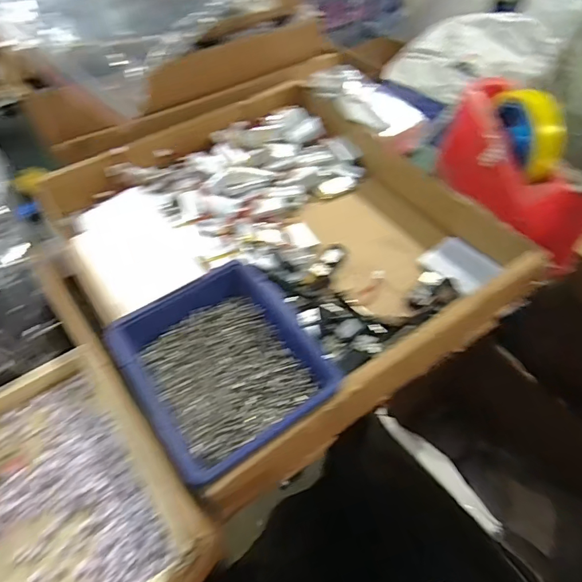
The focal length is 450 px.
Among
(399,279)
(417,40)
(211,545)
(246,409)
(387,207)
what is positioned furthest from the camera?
(417,40)

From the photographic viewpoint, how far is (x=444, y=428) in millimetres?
1073

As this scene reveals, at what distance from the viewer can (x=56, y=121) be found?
47.0cm

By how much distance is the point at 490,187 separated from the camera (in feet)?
1.44

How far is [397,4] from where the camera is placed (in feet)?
5.36

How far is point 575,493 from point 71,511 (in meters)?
0.82

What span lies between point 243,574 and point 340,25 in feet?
5.86

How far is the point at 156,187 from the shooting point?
49.1 centimetres

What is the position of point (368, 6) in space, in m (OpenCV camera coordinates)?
(0.289, -1.060, 1.657)

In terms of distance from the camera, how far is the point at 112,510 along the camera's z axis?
0.30 metres

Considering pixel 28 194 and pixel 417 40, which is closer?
pixel 28 194

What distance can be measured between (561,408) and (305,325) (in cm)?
62.7

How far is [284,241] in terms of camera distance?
45.7 cm

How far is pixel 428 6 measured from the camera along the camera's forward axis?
5.084 ft

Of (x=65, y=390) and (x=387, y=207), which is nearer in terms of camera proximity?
(x=65, y=390)

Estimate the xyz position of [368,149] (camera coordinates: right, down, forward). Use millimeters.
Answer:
(91, -167, 525)

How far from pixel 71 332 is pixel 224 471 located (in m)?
0.17

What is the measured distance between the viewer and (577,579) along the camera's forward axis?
74.2 cm

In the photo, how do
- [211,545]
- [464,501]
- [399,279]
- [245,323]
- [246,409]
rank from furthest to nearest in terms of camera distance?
[464,501] → [399,279] → [245,323] → [246,409] → [211,545]

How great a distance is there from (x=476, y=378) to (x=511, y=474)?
7.83 inches

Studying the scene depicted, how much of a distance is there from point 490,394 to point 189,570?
756mm

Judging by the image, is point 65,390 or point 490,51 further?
point 490,51

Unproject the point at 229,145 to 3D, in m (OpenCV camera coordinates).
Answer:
(-0.070, -0.168, 0.515)
